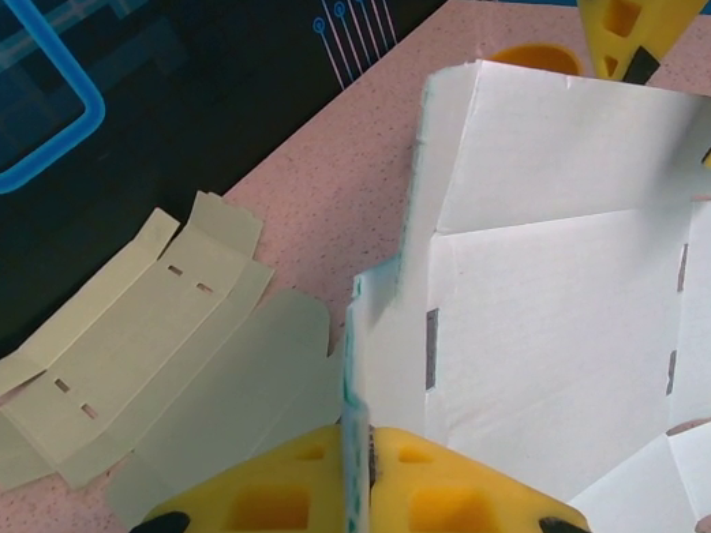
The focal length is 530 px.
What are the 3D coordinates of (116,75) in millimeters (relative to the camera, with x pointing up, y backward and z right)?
(177, -489, -222)

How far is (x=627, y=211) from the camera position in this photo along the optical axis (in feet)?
0.566

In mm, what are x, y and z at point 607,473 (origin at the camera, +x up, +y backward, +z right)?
(-79, -200, 96)

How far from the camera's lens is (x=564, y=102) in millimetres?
126

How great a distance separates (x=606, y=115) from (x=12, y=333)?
21.51 inches

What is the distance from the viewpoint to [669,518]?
0.214m

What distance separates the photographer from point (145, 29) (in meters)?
0.493

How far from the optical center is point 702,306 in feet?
0.721

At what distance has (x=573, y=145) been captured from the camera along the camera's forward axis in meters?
0.137

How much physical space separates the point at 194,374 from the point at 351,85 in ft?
1.386

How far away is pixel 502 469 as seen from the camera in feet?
0.511

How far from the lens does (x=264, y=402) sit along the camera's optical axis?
15.85 inches

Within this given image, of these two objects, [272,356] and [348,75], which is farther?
[348,75]

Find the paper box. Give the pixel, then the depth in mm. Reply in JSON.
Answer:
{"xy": [561, 306], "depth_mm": 159}

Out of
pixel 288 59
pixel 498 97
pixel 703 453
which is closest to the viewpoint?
pixel 498 97

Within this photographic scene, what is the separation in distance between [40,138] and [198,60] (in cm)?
17.0

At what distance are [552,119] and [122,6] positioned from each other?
0.476 m
